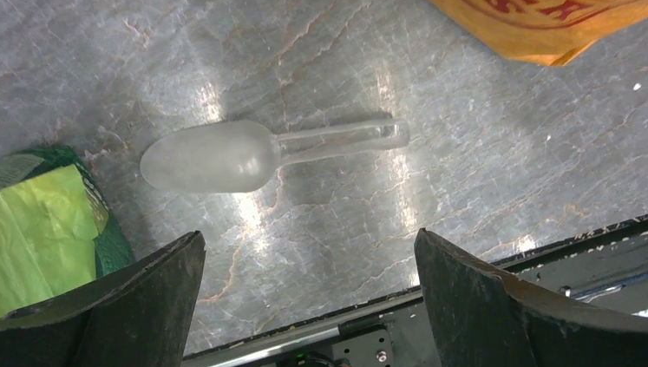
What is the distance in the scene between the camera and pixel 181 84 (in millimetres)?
306

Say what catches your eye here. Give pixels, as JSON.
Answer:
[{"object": "clear plastic scoop", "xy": [227, 156]}]

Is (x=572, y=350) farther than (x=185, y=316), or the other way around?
(x=185, y=316)

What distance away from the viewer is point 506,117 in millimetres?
364

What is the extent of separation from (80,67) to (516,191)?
41.7 centimetres

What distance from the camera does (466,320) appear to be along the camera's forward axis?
0.333 feet

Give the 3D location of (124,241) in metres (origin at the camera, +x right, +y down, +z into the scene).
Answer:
(-0.175, 0.051, 0.322)

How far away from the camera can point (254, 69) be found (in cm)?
31.2

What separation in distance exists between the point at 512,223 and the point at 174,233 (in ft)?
1.136

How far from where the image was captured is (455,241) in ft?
1.309

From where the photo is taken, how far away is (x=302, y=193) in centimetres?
35.3

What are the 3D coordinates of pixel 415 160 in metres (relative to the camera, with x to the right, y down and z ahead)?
(0.088, -0.022, 0.362)

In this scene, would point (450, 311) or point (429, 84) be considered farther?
point (429, 84)

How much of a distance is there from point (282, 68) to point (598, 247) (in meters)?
0.407

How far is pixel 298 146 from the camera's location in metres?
0.339

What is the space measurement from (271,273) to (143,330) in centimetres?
28.7

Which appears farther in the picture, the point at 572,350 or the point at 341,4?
the point at 341,4

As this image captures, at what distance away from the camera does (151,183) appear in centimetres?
32.5
